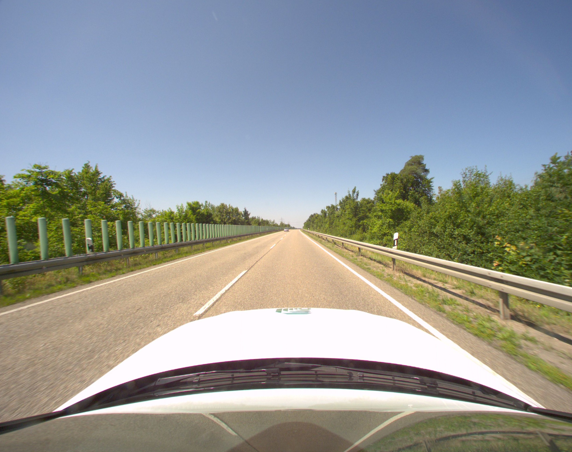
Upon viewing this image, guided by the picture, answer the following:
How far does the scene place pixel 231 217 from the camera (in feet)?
151

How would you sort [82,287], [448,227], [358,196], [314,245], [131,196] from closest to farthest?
[82,287]
[448,227]
[314,245]
[131,196]
[358,196]

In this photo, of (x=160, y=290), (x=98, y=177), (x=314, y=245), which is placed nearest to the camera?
(x=160, y=290)

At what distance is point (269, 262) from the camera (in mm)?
9387

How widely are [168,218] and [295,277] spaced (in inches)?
910

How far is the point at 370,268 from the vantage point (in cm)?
785

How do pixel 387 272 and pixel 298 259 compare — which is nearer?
pixel 387 272

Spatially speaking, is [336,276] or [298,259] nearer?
[336,276]

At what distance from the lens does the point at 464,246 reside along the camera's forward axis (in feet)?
27.9

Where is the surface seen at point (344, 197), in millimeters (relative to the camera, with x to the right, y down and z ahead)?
(9963, -4746, 36558)

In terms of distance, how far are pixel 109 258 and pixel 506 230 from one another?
15.0 meters

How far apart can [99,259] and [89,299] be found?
372 centimetres

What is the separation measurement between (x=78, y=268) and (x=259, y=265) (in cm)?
606

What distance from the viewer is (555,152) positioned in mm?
6371

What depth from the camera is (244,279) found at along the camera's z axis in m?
6.50

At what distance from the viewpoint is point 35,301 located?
4.84 m

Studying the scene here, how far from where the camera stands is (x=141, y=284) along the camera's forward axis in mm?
6218

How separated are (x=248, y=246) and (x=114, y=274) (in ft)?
33.9

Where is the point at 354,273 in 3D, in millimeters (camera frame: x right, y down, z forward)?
(2254, 1530, 7084)

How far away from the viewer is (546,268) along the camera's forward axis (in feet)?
18.6

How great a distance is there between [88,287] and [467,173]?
1692cm

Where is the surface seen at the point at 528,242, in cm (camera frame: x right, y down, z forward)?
(765, 52, 668)

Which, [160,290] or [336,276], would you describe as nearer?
[160,290]
